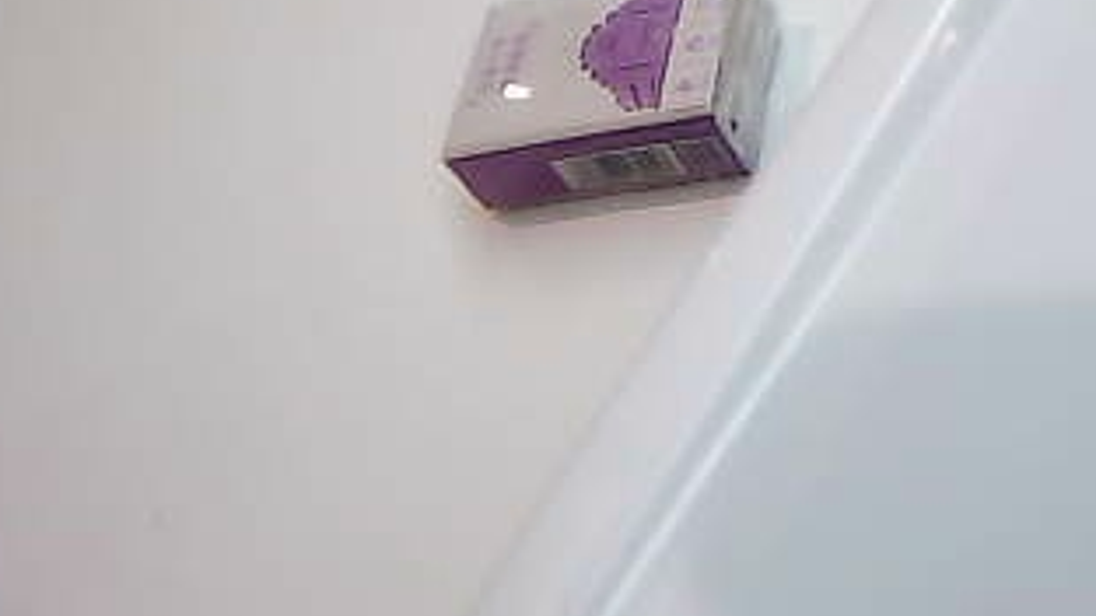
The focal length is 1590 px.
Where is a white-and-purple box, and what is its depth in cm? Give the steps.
Position in the image: (625, 82)
Edges: (456, 111), (774, 61)
Size in pixels = √((774 − 456)² + (111 − 61)²) = 322 px
Real size ≈ 8.1 cm
Distance from the camera = focal length × real size ÷ size in pixels = 1590 × 8.1 ÷ 322 = 40.0 cm
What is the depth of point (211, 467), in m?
0.391
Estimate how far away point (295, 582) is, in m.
0.356
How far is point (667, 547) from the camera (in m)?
0.318
